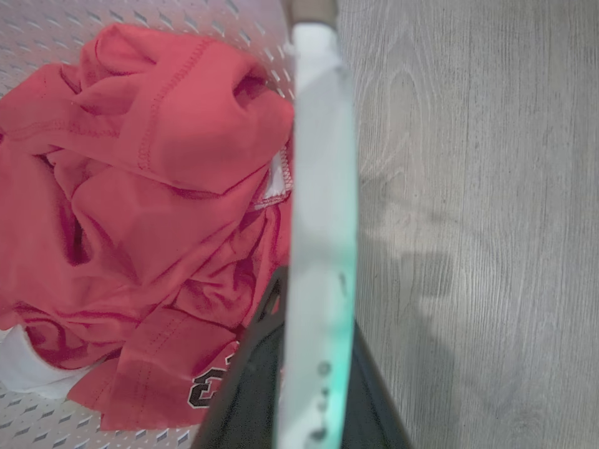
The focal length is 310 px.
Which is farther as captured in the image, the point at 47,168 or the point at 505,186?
the point at 505,186

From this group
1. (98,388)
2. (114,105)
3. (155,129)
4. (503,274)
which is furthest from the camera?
(503,274)

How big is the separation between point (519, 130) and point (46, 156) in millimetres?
412

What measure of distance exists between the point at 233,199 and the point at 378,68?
0.285 metres

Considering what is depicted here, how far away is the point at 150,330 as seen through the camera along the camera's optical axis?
0.519ft

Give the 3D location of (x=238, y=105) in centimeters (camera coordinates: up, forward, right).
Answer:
(4.6, 11.9, -2.4)

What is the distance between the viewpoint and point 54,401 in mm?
168

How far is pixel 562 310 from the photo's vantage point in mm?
315

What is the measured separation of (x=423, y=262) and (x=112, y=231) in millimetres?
290

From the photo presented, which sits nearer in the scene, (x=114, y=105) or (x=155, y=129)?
(x=155, y=129)

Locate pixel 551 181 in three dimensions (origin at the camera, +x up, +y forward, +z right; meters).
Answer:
(0.046, 0.321, 0.269)

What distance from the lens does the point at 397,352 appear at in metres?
0.326

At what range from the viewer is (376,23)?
0.343m

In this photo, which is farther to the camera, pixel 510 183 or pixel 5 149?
pixel 510 183

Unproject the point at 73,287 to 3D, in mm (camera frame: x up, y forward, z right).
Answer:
(-32, 151, -114)

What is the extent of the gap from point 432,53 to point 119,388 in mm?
407

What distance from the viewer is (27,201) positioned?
0.152 meters

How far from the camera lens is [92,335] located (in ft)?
0.546

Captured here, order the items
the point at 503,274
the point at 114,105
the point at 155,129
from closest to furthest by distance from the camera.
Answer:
the point at 155,129 → the point at 114,105 → the point at 503,274

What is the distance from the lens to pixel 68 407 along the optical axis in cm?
16.6

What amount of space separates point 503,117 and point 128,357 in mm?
399

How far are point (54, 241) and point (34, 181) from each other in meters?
0.034

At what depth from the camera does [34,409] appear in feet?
0.536
